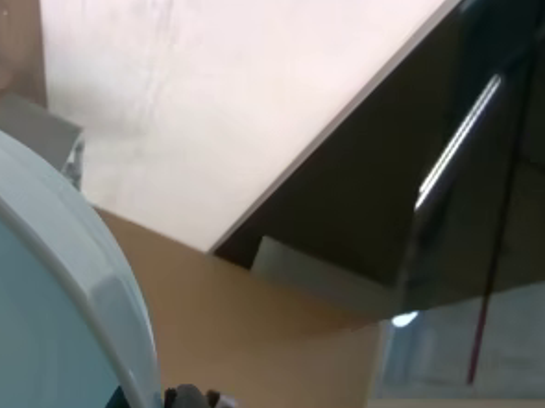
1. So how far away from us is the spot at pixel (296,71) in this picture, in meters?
0.63 meters.
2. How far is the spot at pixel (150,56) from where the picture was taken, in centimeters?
68 centimeters.
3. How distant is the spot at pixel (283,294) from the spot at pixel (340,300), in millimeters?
195 millimeters.
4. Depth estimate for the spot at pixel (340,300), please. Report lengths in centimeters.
146 centimeters.
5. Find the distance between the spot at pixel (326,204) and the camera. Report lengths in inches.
53 inches.
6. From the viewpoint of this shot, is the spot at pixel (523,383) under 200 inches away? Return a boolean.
True
